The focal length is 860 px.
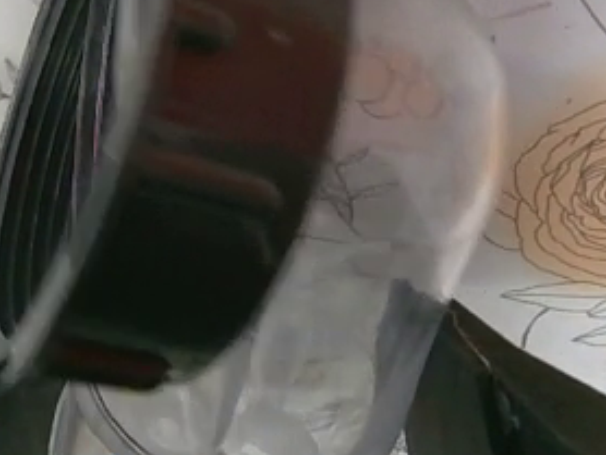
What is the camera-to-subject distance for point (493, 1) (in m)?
0.118

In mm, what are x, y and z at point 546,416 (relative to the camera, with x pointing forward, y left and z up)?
(87, -24, -19)

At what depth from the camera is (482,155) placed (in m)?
0.128

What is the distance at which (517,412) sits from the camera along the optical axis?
0.089m

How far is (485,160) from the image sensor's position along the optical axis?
0.423ft

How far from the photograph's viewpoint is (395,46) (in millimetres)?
115

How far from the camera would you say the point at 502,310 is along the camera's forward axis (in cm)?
16.1

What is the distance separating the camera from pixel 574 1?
11.7 cm

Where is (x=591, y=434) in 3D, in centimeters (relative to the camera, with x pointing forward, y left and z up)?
(8.3, -2.7, -1.9)

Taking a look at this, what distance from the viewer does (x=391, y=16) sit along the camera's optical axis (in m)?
0.114

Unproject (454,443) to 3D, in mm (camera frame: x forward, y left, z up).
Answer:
(105, -18, -26)

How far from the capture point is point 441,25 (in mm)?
117
